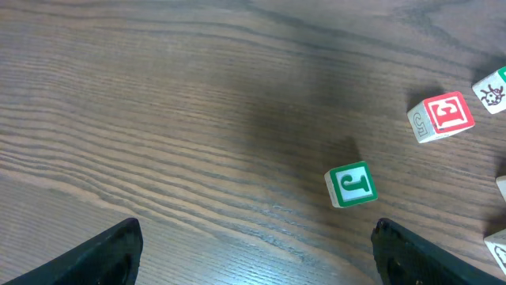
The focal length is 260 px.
> If I poke the left side of the green block at (349, 178), as seen in the image, does it move closer to the red-lettered block at (439, 117)?
Yes
> If things can only be pushed rightward in the camera's view, which of the green block at (349, 178) or the red-lettered block at (439, 117) should be pushed to widen the gap between them?
The red-lettered block
> Would the green block at (349, 178) have a smaller row number than the red-lettered block at (439, 117) in an image array where row 0 is the top?
No
